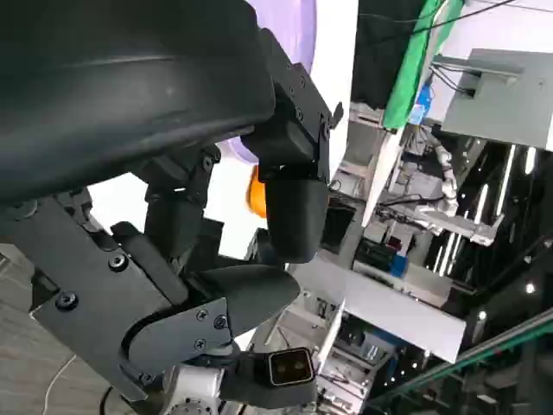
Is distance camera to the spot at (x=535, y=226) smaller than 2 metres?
No
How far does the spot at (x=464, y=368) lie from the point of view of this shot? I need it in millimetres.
4153 millimetres
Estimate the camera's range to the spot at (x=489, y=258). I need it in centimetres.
449.0 centimetres
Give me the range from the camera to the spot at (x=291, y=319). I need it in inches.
110.7 inches
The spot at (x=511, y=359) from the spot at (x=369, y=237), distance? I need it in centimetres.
205.2 centimetres
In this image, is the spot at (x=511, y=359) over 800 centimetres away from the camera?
No
